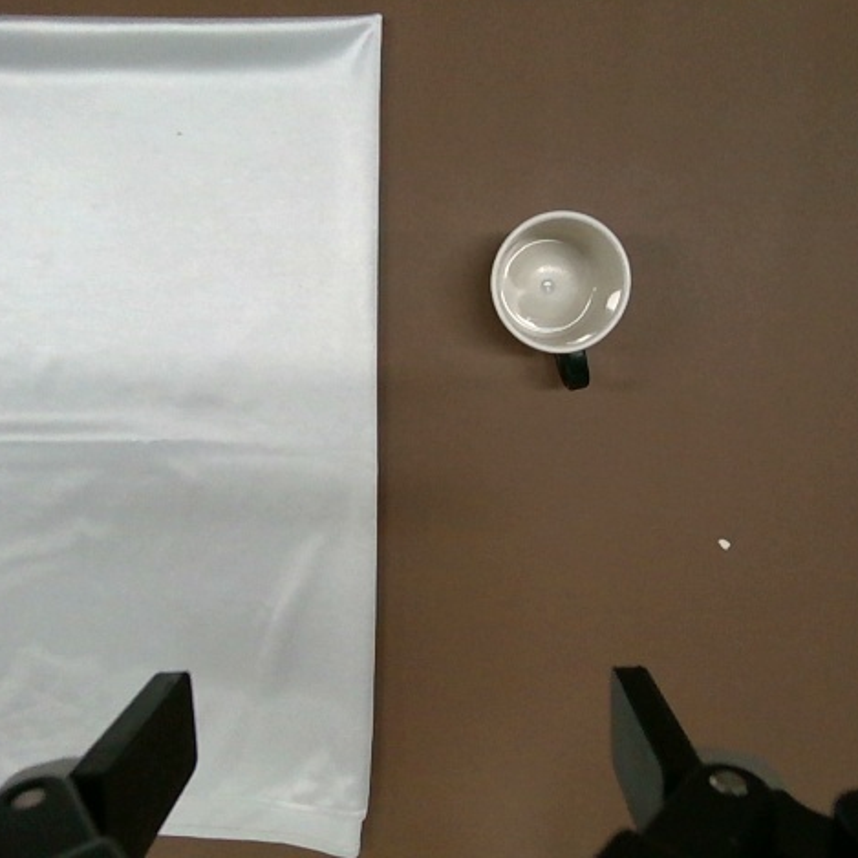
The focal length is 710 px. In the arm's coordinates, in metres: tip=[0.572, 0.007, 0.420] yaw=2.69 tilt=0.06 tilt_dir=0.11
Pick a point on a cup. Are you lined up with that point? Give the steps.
Cup: pixel (562, 264)
Where the gripper would land: (458, 418)
Error right in the picture ≈ 0.085 m
Error up in the picture ≈ 0.123 m
Picture right, in the arm's axes = (cos(yaw), sin(yaw)) = (cos(2.69), sin(2.69)) = (-0.900, 0.436)
Picture up, in the arm's axes = (-sin(yaw), cos(yaw)) = (-0.436, -0.900)
Move = error right × picture right + error up × picture up = 0.085 × (-0.900, 0.436) + 0.123 × (-0.436, -0.900) = (-0.130, -0.074) m
Goal = tip + move = (0.572, 0.007) + (-0.130, -0.074) = (0.442, -0.067) m
Length of the move = √((-0.130)² + (-0.074)²) = 0.150 m
Lined up (within 0.02 m)? 0.150 ≥ 0.02, so no
